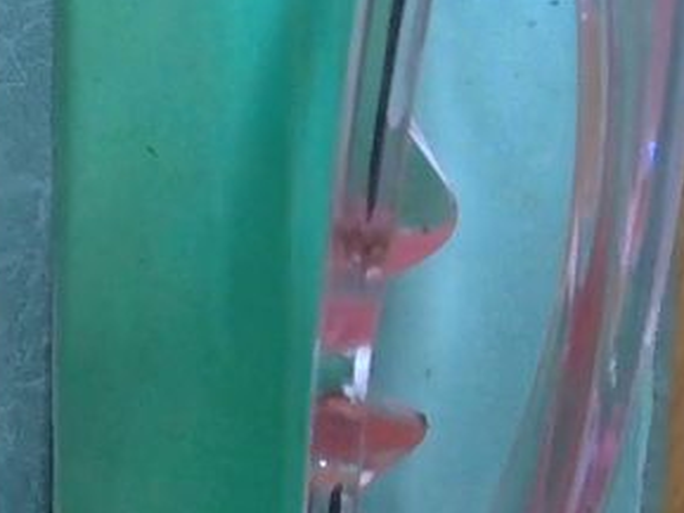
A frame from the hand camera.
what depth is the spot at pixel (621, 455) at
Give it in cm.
15.6 cm
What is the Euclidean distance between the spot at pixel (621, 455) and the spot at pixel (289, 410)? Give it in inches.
2.4 in
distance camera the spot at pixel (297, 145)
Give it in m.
0.182 m
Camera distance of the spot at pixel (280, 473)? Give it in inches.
6.9 in
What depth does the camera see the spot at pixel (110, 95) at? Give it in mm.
139 mm
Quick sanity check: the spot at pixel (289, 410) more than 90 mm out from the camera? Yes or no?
yes
